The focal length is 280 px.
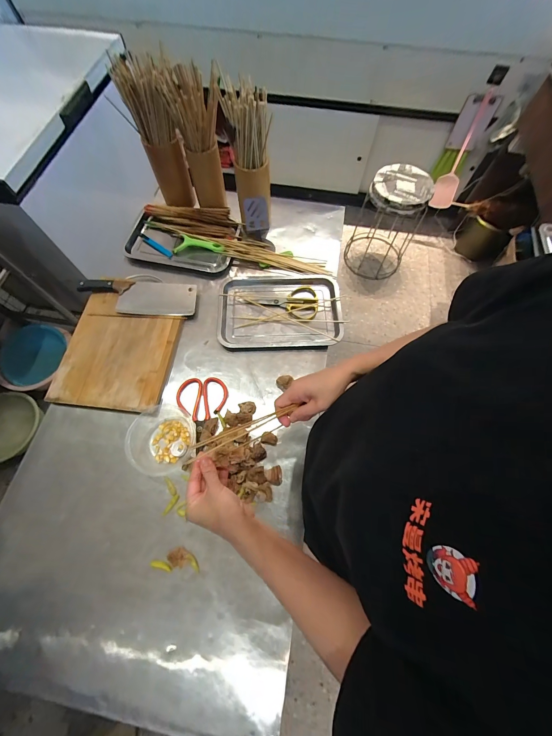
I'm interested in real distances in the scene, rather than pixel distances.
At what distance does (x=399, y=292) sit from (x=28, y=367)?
2.08 metres

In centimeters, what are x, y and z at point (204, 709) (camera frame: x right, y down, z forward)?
(-10.8, 51.8, 41.9)

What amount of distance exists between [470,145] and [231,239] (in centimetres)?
138.3

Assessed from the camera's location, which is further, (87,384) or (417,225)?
(417,225)

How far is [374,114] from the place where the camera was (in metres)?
1.50

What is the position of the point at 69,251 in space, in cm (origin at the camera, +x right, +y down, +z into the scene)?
(-116.4, -65.5, 155.6)

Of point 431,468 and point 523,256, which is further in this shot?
point 523,256

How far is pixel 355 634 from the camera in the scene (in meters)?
0.27

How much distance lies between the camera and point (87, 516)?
21.35 inches

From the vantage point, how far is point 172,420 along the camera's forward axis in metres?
0.59

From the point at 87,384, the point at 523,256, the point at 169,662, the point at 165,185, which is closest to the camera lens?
the point at 169,662

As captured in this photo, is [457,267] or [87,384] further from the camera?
[457,267]

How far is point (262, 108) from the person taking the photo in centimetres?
54.9

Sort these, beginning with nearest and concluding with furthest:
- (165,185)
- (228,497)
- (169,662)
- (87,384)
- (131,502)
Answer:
(228,497), (169,662), (131,502), (87,384), (165,185)

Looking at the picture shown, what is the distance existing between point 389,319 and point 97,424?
1.45 metres

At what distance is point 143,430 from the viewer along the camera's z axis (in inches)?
22.80

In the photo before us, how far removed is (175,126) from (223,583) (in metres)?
0.97

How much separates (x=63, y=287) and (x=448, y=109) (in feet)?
6.97

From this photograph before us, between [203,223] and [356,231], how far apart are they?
1.37m

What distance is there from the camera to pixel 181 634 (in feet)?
1.47

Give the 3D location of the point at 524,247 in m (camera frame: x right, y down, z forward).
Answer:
(1.074, -0.520, 1.196)

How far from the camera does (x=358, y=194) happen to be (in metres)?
1.93

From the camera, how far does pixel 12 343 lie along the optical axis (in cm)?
140.1
